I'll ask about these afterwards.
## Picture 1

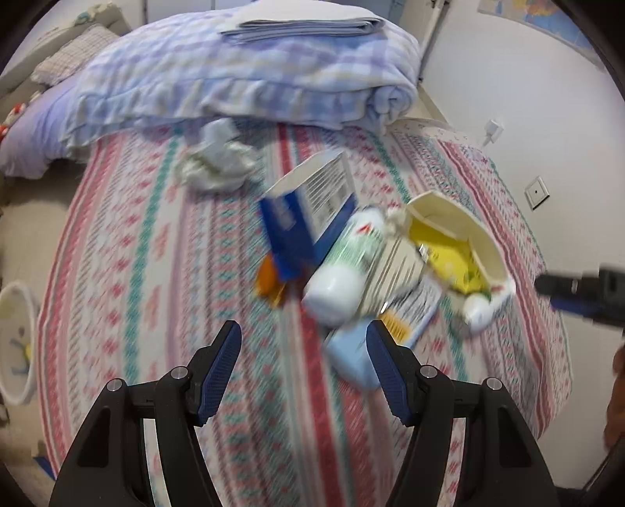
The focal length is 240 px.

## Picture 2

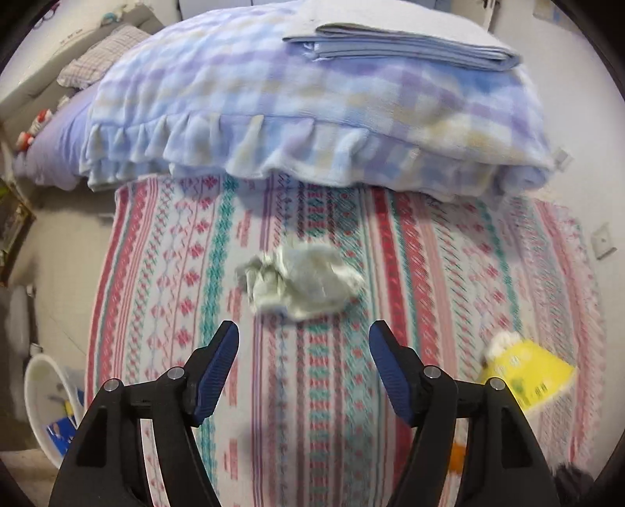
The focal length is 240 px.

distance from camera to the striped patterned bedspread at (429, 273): 20.8 centimeters
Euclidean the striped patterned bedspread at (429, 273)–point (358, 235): 7.9 centimeters
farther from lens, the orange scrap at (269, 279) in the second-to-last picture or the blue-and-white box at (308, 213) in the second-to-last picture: the orange scrap
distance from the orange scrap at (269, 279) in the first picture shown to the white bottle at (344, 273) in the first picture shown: 7.0 centimeters
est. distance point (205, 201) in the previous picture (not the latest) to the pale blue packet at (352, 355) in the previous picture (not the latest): 21.2 centimeters
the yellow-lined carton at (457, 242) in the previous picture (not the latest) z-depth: 21.7 centimeters
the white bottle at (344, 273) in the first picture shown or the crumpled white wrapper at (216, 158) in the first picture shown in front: the white bottle
